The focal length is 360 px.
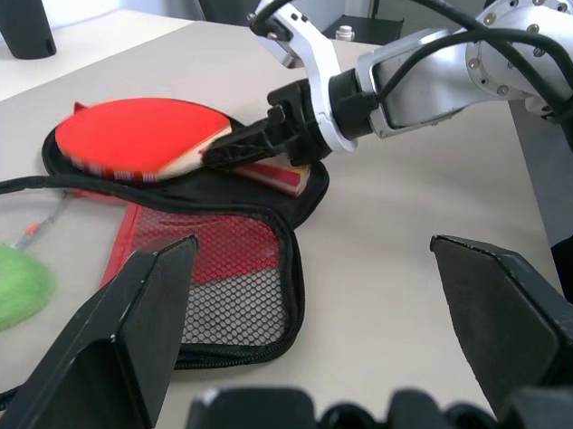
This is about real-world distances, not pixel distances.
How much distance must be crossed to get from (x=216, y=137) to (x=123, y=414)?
0.912 feet

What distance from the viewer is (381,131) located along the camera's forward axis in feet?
0.832

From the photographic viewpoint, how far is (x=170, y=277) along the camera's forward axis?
0.080 meters

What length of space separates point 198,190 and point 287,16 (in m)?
0.146

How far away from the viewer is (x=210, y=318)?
7.84 inches

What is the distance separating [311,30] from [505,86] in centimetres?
13.2

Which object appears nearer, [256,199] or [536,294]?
[536,294]

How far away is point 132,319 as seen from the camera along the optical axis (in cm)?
6.2

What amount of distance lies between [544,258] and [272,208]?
0.689 feet

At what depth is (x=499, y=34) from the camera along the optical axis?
185mm

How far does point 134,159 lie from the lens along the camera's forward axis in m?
0.289

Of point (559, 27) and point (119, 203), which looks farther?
point (119, 203)

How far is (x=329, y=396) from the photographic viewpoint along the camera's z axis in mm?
178

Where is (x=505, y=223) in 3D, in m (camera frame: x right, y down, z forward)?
(0.186, 0.007, 0.297)

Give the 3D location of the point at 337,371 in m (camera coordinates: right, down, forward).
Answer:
(0.027, 0.085, 0.188)

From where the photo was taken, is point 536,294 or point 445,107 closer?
point 536,294

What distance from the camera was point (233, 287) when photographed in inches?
8.49

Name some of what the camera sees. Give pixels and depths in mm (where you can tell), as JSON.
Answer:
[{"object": "table tennis paddle", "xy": [138, 138]}, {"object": "open case", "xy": [214, 296], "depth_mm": 210}]
